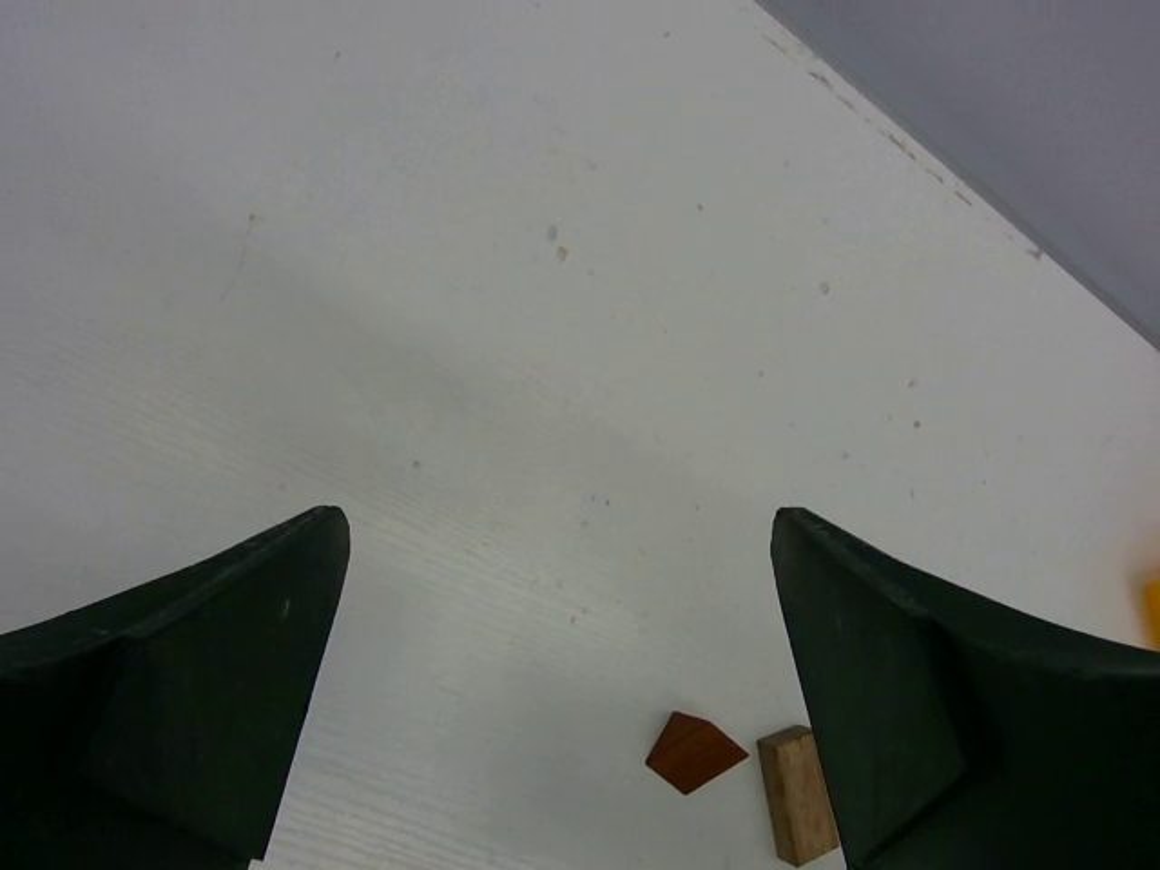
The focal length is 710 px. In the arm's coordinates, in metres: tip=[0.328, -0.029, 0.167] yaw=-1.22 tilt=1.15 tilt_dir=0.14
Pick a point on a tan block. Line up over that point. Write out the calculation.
Tan block: pixel (798, 792)
Spot straight below the gripper: (394, 595)
Offset right in the picture ≈ 0.210 m
Offset up in the picture ≈ -0.097 m
Picture right, in the arm's axes = (cos(yaw), sin(yaw)) = (cos(-1.22), sin(-1.22)) = (0.344, -0.939)
Picture up, in the arm's axes = (-sin(yaw), cos(yaw)) = (0.939, 0.344)
Move = offset right × picture right + offset up × picture up = 0.210 × (0.344, -0.939) + (-0.097) × (0.939, 0.344) = (-0.019, -0.231) m
Goal = tip + move = (0.328, -0.029) + (-0.019, -0.231) = (0.309, -0.260) m
Length of the move = √((-0.019)² + (-0.231)²) = 0.232 m
Lined up before the move (within 0.02 m)? 0.232 ≥ 0.02, so no
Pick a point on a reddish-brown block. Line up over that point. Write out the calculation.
Reddish-brown block: pixel (696, 751)
Spot straight below the gripper: (394, 595)
Offset right in the picture ≈ 0.145 m
Offset up in the picture ≈ -0.071 m
Picture right, in the arm's axes = (cos(yaw), sin(yaw)) = (cos(-1.22), sin(-1.22)) = (0.344, -0.939)
Picture up, in the arm's axes = (-sin(yaw), cos(yaw)) = (0.939, 0.344)
Move = offset right × picture right + offset up × picture up = 0.145 × (0.344, -0.939) + (-0.071) × (0.939, 0.344) = (-0.017, -0.161) m
Goal = tip + move = (0.328, -0.029) + (-0.017, -0.161) = (0.311, -0.190) m
Length of the move = √((-0.017)² + (-0.161)²) = 0.162 m
Lined up before the move (within 0.02 m)? 0.162 ≥ 0.02, so no
